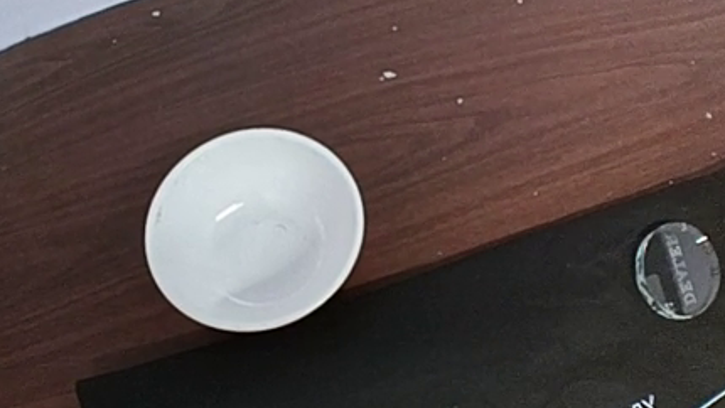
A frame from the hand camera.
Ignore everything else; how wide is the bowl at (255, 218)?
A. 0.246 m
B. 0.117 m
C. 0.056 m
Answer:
B. 0.117 m
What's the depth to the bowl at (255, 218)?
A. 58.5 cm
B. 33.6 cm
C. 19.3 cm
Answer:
B. 33.6 cm
